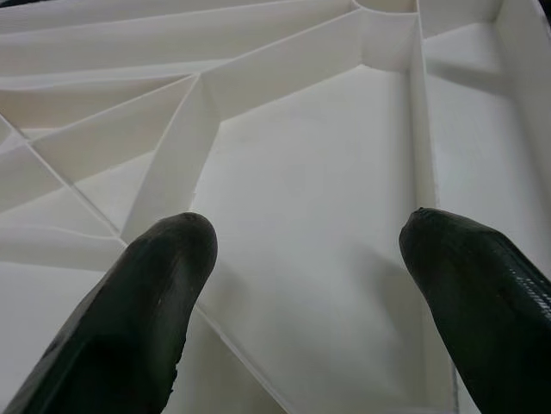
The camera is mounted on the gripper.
- What's the z-distance of the spot at pixel (361,185) from the camera?
[A] 27 centimetres
[B] 15 centimetres
- B
- What's the camera's distance to the ribbed underside located at (294,172)?
[A] 32 centimetres
[B] 16 centimetres
- B
- Along the viewing direction, how far away is the spot at pixel (200,120)?
[A] 18 centimetres
[B] 29 centimetres
[C] 47 centimetres
- A
- Can you tell how far the spot at pixel (391,15) is from the camera?
[A] 18 centimetres
[B] 9 centimetres
- A
- Which object, the spot at pixel (384,343) or the spot at pixel (495,190), has more distance to the camera?
[A] the spot at pixel (495,190)
[B] the spot at pixel (384,343)
- A
- How far does the spot at pixel (329,134) lie from the point of view of this shot?
[A] 17 centimetres
[B] 25 centimetres
- A
- the depth at the spot at pixel (27,127)?
[A] 36 centimetres
[B] 7 centimetres
[C] 21 centimetres
[D] 12 centimetres
- C
